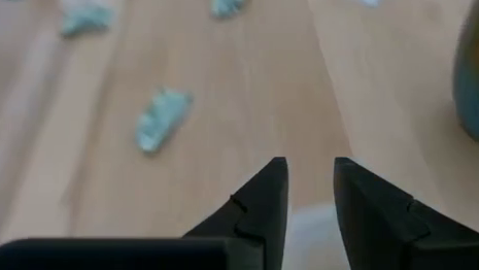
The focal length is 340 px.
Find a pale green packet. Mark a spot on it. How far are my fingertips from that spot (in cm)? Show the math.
Where the fingertips would meet: pixel (309, 171), depth ≈ 10.9 cm
Pale green packet: pixel (162, 117), depth ≈ 25.5 cm
Ahead = object depth − fingertip depth = 25.5 − 10.9 = 14.6 cm
Right of the fingertips ≈ -9.8 cm
Down from the fingertips ≈ -1.5 cm
Total distance = √(ahead² + right² + down²) = √(14.6² + (-9.8)² + (-1.5)²) = 17.6 cm
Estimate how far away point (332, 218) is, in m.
0.205
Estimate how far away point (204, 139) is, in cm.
24.6
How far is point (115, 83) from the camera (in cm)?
28.8
